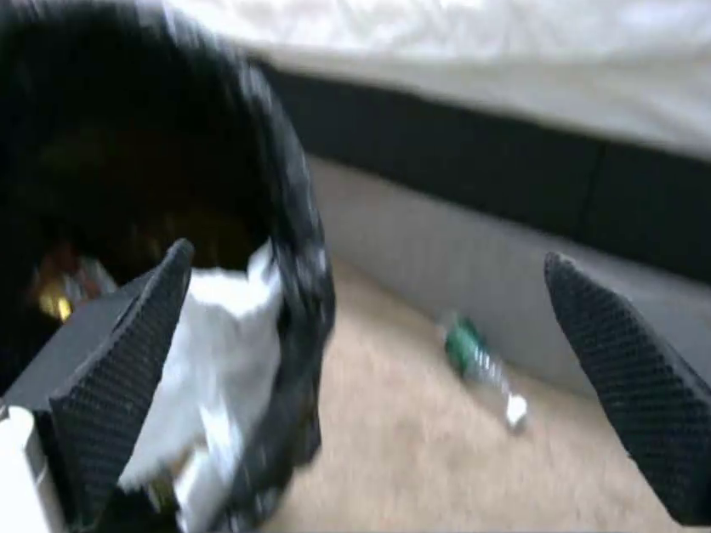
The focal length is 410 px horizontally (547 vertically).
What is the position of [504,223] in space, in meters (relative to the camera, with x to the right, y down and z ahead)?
(0.218, -0.048, 0.622)

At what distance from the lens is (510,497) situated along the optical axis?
499 mm

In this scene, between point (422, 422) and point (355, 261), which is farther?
point (355, 261)

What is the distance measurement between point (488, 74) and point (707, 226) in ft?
0.982

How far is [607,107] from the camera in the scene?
1.713ft

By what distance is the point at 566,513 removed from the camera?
49.2 cm

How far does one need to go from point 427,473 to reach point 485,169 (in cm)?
33.0

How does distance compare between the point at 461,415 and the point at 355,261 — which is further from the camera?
the point at 355,261

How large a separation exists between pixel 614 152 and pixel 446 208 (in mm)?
226

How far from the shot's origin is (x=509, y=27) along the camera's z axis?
1.674ft

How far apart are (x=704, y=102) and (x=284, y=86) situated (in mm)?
568

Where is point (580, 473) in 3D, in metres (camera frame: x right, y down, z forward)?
(0.286, 0.199, 0.534)

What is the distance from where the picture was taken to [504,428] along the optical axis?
1.890ft

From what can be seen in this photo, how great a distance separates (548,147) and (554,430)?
0.292 m

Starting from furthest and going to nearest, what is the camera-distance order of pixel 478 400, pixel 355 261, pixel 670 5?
pixel 355 261 > pixel 478 400 > pixel 670 5

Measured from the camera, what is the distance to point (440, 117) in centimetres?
61.3

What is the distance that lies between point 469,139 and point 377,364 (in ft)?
0.936

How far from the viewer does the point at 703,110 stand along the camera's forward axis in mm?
494

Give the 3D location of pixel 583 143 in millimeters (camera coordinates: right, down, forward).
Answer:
(299, -122, 555)

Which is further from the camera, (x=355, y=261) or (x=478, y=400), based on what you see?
(x=355, y=261)

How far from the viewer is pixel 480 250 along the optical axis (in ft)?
2.113

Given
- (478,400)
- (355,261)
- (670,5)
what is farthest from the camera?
(355,261)

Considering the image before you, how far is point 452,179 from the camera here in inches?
25.26
